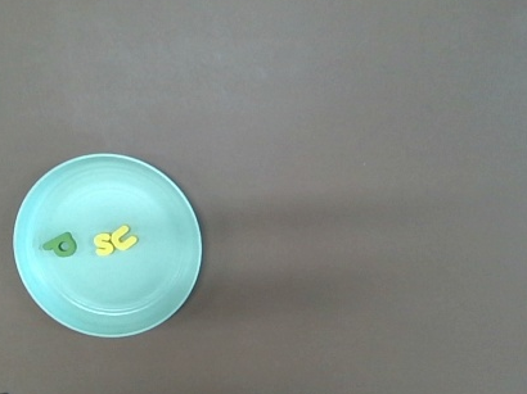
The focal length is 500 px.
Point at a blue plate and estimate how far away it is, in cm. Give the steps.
Position in the image: (107, 279)
Edge pixels: (14, 245), (201, 245)
Span in pixels = 201 - 14 = 187 px
Actual span ≈ 19.9 cm
Depth = focal length · actual span / span in pixels = 500 · 19.9 / 187 = 53.2 cm
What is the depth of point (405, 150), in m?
0.515
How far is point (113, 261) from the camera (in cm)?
54.7
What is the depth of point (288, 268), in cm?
54.4
